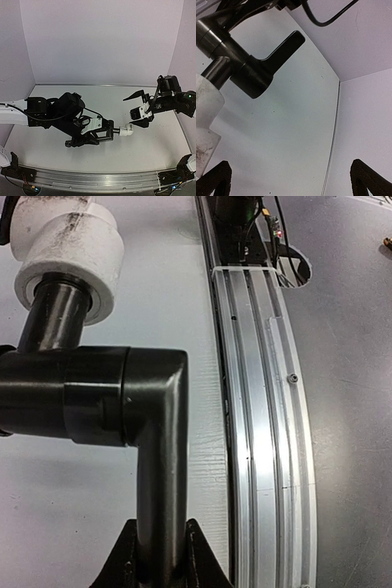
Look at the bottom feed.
Operator: Based on this photo, what's the distance between point x=330, y=297 and the white fitting seen at x=68, y=248?
Options: 11.9 cm | 39.3 cm | 6.6 cm | 21.6 cm
Robot: 39.3 cm
Operator: I'm trying to tell which is farther from the camera, point x=6, y=567 or the white fitting seen at x=68, y=248.
Options: the white fitting seen at x=68, y=248 | point x=6, y=567
Robot: point x=6, y=567
Operator: Which one is deeper in the image, point x=20, y=409 or point x=306, y=371?
Options: point x=20, y=409 | point x=306, y=371
Robot: point x=306, y=371
Operator: the depth at point x=256, y=299?
Options: 17.1 cm | 35.7 cm | 8.2 cm | 4.0 cm
Robot: 35.7 cm
Operator: Depth estimate for point x=200, y=309, please.
Options: 16.7 cm | 7.8 cm | 35.6 cm
Robot: 35.6 cm
Operator: What distance is point x=330, y=297 from the camera at?
Options: 58.9 cm | 36.9 cm
Robot: 36.9 cm
